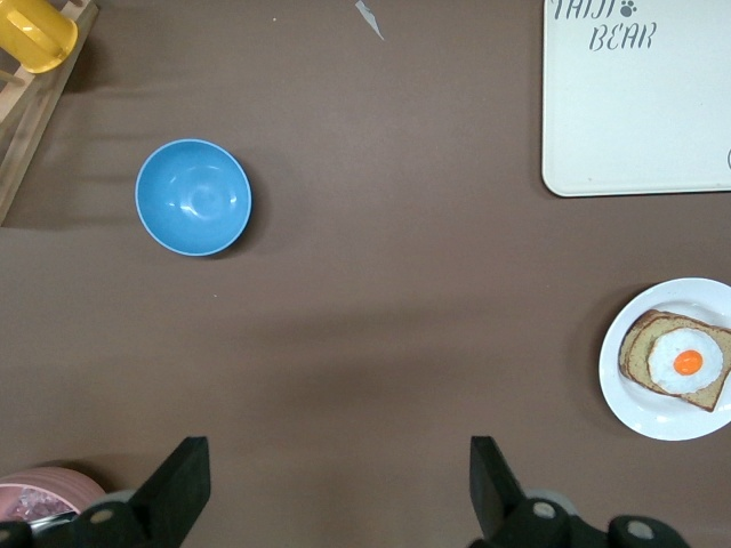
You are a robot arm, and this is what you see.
### I'd like the distance from the camera to the yellow cup.
[a] 154.9 centimetres
[b] 68.2 centimetres
[c] 102.8 centimetres
[d] 45.2 centimetres
d

